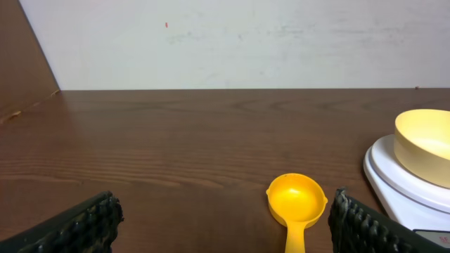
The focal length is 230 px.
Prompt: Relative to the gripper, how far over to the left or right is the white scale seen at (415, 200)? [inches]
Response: right: 8.4

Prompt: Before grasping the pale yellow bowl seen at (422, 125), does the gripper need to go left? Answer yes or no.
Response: No

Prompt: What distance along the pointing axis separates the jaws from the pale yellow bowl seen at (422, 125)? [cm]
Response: 20.8

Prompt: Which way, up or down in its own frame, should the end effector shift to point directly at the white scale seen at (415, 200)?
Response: down

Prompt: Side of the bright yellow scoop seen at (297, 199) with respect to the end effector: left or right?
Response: right

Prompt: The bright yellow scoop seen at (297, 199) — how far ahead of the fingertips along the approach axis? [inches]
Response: 5.6

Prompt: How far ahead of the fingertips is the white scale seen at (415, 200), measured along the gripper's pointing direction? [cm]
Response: 12.2

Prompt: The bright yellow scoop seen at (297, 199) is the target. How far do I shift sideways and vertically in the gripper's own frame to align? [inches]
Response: right: 3.4, down: 5.2

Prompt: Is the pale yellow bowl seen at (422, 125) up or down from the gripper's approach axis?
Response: down

